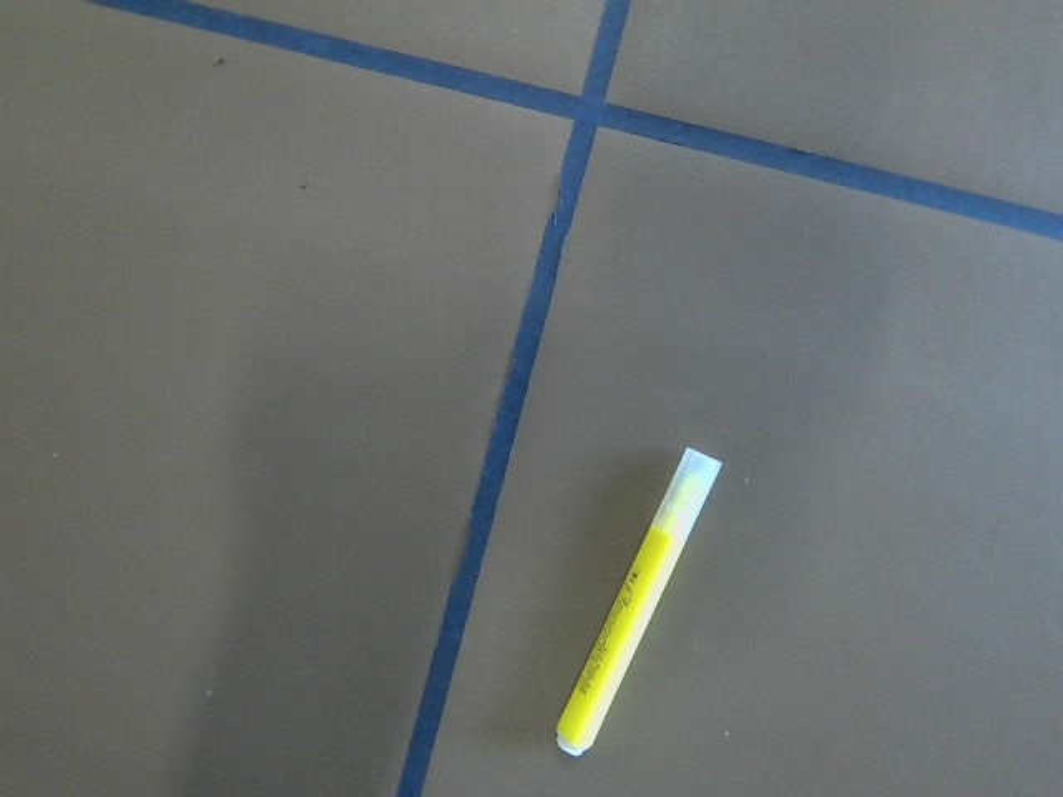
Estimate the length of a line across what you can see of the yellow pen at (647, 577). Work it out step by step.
Physical span: about 13.3 cm
Endpoints: (567, 750), (704, 455)
Apparent span = sqrt((704 - 567)^2 + (750 - 455)^2) = 325 px
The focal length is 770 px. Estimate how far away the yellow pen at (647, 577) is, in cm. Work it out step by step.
Distance from the camera = focal length * physical span / apparent span = 770 * 13.3 / 325 = 31.5 cm
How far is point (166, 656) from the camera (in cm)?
32.7
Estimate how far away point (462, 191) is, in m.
0.325
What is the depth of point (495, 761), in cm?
32.3
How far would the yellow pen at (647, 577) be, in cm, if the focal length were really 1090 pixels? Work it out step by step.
Distance from the camera = focal length * physical span / apparent span = 1090 * 13.3 / 325 = 44.6 cm
